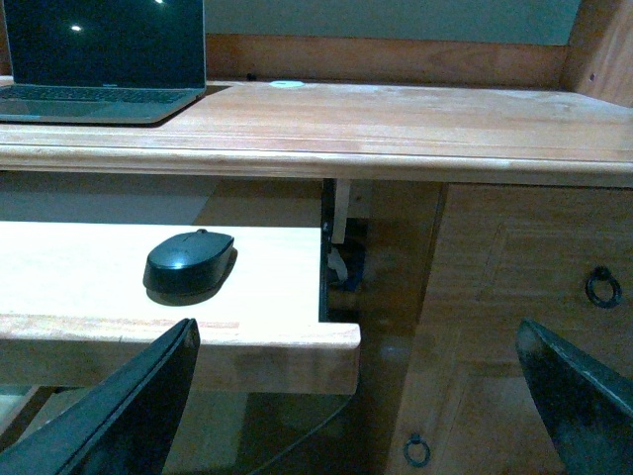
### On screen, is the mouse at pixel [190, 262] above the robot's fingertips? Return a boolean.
True.

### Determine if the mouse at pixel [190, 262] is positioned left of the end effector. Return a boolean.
True

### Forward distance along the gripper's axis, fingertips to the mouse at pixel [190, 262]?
About 6.7 inches, forward only.

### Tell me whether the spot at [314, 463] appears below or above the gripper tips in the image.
In the image, the spot at [314, 463] is below the gripper tips.

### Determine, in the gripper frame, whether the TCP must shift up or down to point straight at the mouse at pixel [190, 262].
The gripper should go down.

